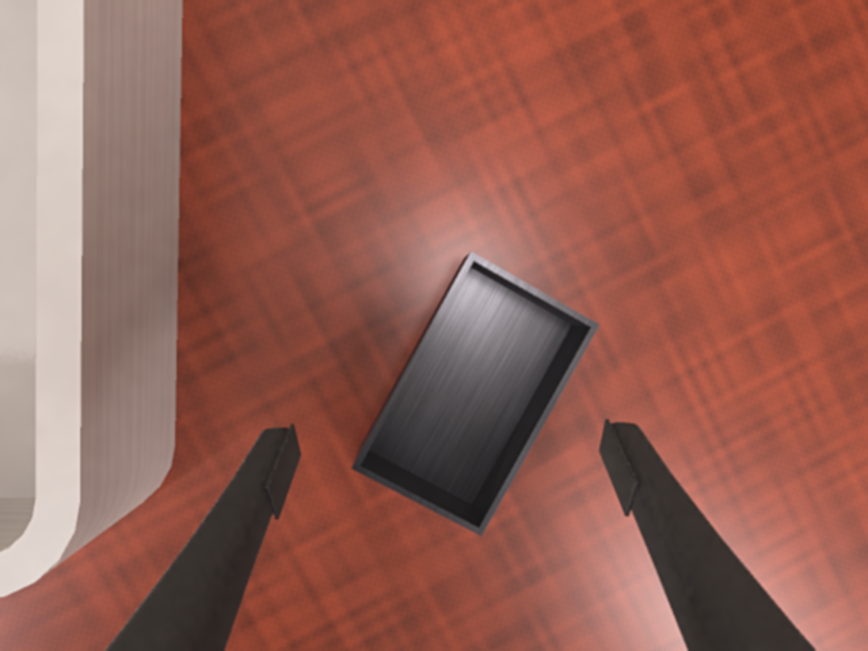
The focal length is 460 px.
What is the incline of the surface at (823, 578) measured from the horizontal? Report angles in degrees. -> 0°
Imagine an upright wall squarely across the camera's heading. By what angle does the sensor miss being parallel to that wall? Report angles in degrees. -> 86°
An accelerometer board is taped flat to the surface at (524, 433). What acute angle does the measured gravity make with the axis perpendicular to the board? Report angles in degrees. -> 89°
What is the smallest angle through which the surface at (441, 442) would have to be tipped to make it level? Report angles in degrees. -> 0°
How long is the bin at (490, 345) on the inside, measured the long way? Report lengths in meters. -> 0.06 metres
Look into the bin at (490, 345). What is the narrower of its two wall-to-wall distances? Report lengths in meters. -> 0.04 metres
